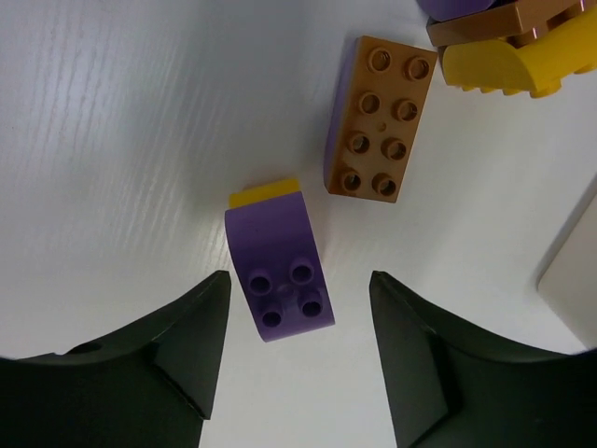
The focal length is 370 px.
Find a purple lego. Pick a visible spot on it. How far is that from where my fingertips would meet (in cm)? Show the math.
Where the fingertips would meet: pixel (298, 281), depth ≈ 14.9 cm
Purple lego: pixel (278, 280), depth ≈ 13.6 cm
Forward = object depth - fingertip depth = 13.6 - 14.9 = -1.3 cm
Right of the fingertips ≈ -0.7 cm
Down from the fingertips ≈ -0.2 cm
Distance = sqrt(forward^2 + right^2 + down^2) = sqrt((-1.3)^2 + (-0.7)^2 + (-0.2)^2) = 1.5 cm
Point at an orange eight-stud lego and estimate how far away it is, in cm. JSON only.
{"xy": [381, 119], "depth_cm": 14.8}
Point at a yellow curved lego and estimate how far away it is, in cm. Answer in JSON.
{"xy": [504, 63], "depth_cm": 12.3}
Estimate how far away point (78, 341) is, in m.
0.201
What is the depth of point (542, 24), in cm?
11.2
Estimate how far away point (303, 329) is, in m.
0.145
